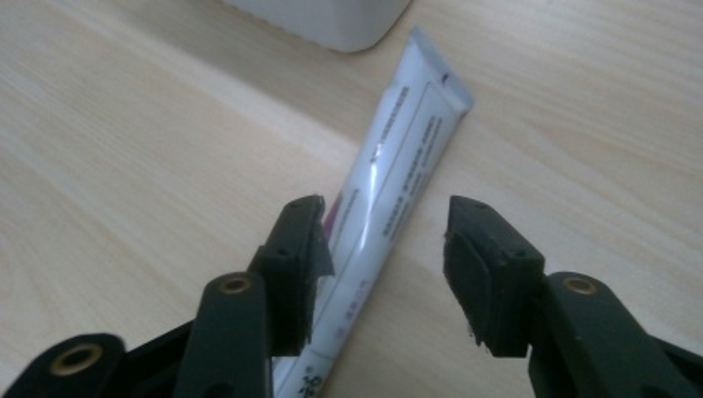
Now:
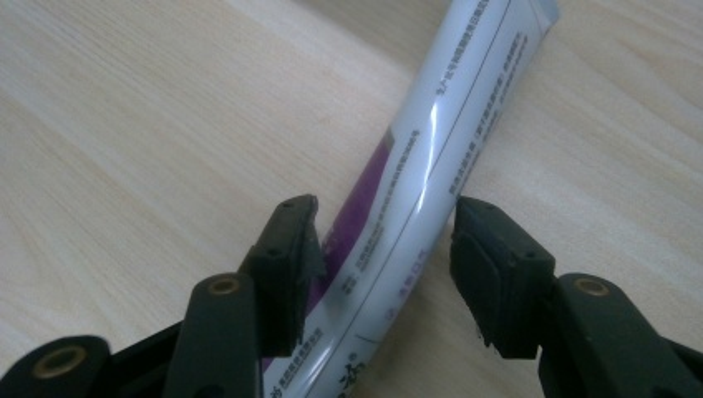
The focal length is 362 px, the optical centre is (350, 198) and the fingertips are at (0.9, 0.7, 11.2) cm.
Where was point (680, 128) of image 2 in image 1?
[572, 179]
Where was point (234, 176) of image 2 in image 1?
[222, 234]
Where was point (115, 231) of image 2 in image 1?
[120, 285]
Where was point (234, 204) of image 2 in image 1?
[221, 257]
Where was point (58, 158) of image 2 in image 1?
[78, 226]
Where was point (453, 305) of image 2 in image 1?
[398, 330]
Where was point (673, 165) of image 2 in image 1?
[571, 207]
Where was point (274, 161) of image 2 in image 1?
[254, 221]
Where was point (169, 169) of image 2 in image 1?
[169, 231]
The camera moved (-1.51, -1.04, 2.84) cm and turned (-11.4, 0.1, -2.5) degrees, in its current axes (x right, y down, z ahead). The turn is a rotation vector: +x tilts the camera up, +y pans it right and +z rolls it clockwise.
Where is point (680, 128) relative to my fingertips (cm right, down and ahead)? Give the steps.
Match in image 1: (572, 179)
Lens distortion: small
Corrected for the turn = (572, 179) rotated by (11.4, -0.1, 2.5) degrees = (580, 115)
Parallax in x = 580 − 680 = -100 px
Pixels from centre = 580 − 350 = 230 px
Depth = (focal length × move right − pixels from centre × move ahead) / parallax = (362 × (-1.51) − 230 × 2.84) / (-100) = (-546.62 − 653.2) / (-100) = -1199.82 / (-100) = 12.0 cm
Right of the camera = (x − centre x) × depth / focal length = (680 − 350) × 12.0 / 362 = 10.9 cm
Down from the camera = (y − centre y) × depth / focal length = (128 − 198) × 12.0 / 362 = -2.3 cm
Offset = (right, down, depth) − fingertips = (10.9, -2.3, 12.0) − (0.9, 0.7, 11.2) = (10.0, -3.0, 0.8) cm
Between the fingers? no
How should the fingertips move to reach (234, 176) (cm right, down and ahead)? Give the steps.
Match in image 1: (222, 234)
Lens distortion: small
Corrected for the turn = (222, 234) rotated by (11.4, -0.1, 2.5) degrees = (221, 156)
Parallax in y = 156 − 176 = -20 px
Pixels from centre = 156 − 198 = -42 px
Depth = (focal length × move down − pixels from centre × move ahead) / parallax = (362 × (-1.04) − (-42) × 2.84) / (-20) = (-376.48 − (-119.28)) / (-20) = -257.2 / (-20) = 12.9 cm
Right of the camera = (x − centre x) × depth / focal length = (234 − 350) × 12.9 / 362 = -4.1 cm
Down from the camera = (y − centre y) × depth / focal length = (176 − 198) × 12.9 / 362 = -0.8 cm
Offset = (right, down, depth) − fingertips = (-4.1, -0.8, 12.9) − (0.9, 0.7, 11.2) = (-5.0, -1.5, 1.7) cm
Between the fingers? no
